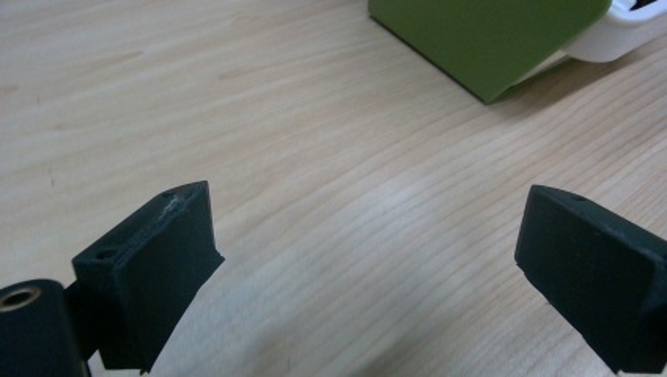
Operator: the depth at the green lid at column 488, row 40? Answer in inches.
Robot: 6.8 inches.
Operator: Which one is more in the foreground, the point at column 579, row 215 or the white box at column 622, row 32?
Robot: The point at column 579, row 215.
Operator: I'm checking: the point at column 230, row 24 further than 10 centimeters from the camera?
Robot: Yes.
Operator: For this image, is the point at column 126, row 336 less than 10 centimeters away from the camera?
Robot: Yes.
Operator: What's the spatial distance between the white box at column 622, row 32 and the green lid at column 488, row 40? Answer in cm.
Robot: 5.4 centimeters.
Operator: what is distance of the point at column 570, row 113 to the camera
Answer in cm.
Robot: 19.1 centimeters.
